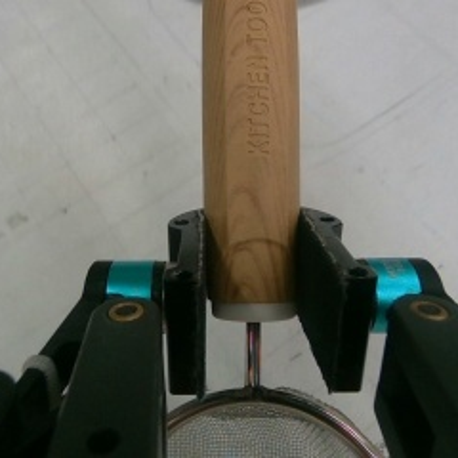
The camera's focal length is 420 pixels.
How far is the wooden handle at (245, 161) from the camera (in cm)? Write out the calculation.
Actual size ≈ 2.2 cm
Opposite edges: (205, 161), (298, 161)
Size in pixels = 298 − 205 = 93 px
Distance = focal length × actual size ÷ size in pixels = 420 × 2.2 ÷ 93 = 9.9 cm
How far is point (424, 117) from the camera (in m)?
0.189
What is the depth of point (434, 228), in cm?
17.0
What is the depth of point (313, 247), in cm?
8.8
